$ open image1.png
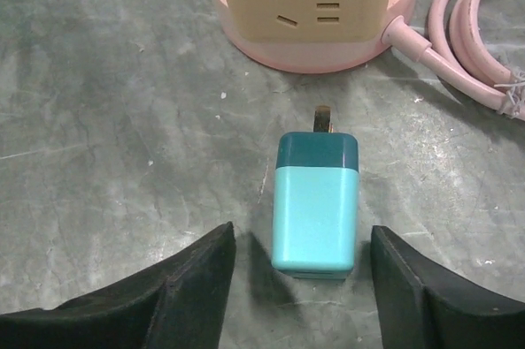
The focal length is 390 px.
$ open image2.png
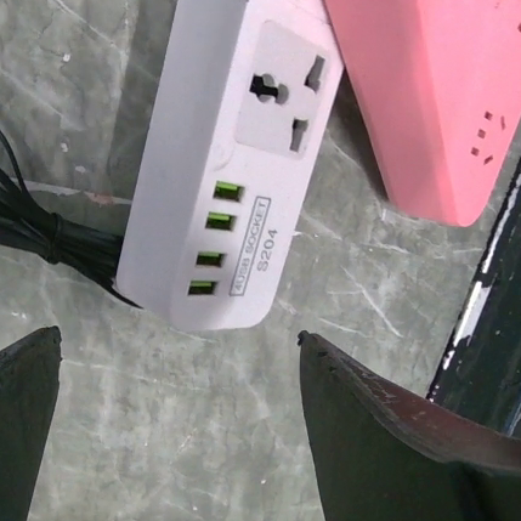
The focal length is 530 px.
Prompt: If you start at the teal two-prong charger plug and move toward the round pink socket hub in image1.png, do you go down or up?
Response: up

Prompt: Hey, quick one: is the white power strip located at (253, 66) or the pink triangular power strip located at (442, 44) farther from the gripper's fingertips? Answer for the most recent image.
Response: the pink triangular power strip

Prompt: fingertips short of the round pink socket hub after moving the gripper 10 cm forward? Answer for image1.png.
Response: nope

